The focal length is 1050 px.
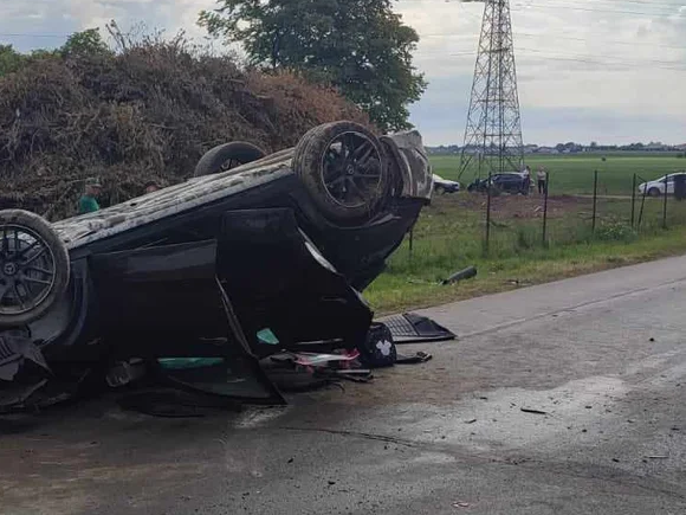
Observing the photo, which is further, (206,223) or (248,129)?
(248,129)

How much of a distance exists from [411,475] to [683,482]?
137 cm

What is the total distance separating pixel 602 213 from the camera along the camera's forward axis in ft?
107

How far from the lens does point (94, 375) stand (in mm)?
7194

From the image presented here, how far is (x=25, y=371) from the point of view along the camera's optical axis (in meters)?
6.66

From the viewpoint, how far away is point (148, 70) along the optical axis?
2769 cm

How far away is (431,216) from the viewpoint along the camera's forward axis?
32888 millimetres

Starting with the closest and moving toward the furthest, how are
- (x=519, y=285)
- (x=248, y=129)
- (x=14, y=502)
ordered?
(x=14, y=502)
(x=519, y=285)
(x=248, y=129)

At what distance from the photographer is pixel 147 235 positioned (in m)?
6.81

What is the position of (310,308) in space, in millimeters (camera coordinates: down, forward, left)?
(352, 7303, 228)

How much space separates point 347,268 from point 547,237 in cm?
1365

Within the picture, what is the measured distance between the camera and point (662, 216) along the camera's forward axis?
27.0 metres

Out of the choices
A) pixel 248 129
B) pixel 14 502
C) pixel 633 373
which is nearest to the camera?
pixel 14 502

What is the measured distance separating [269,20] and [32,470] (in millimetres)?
44397

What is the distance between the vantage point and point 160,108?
26.8 meters

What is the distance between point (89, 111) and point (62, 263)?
20217mm

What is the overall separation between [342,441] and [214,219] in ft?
5.52

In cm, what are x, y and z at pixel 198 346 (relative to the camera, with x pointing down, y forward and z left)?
(59, 692, 96)

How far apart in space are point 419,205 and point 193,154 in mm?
19248

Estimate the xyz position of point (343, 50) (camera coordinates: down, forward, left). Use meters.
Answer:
(-9.29, 47.56, 0.01)

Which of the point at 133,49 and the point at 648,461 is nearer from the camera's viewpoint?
the point at 648,461

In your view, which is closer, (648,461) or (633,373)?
(648,461)

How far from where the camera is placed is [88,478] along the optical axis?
216 inches
